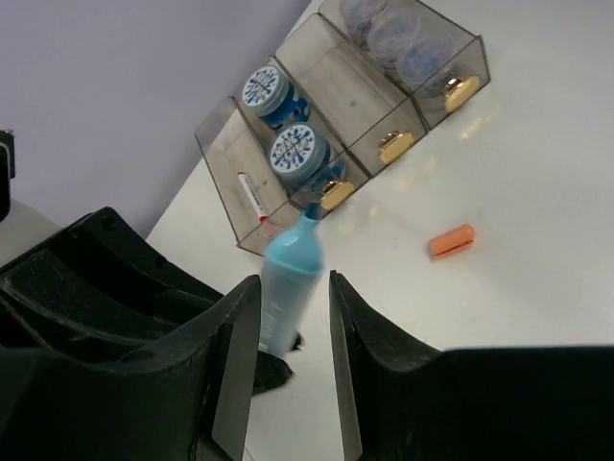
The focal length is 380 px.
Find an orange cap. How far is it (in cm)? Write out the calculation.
Location: (452, 240)
Edge pixels: (429, 251), (475, 231)
Size in the image = √((475 - 429)² + (251 - 231)²) = 50 px
Physical size ≈ 4.4 cm
Depth = focal length × physical size / size in the image = 380 × 4.4 / 50 = 33.4 cm
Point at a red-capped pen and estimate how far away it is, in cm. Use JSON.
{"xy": [251, 197], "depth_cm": 52.2}
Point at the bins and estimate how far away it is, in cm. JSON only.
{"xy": [351, 91], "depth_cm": 49.0}
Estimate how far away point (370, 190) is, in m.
0.43
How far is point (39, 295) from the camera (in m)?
0.15
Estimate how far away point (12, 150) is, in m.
0.17
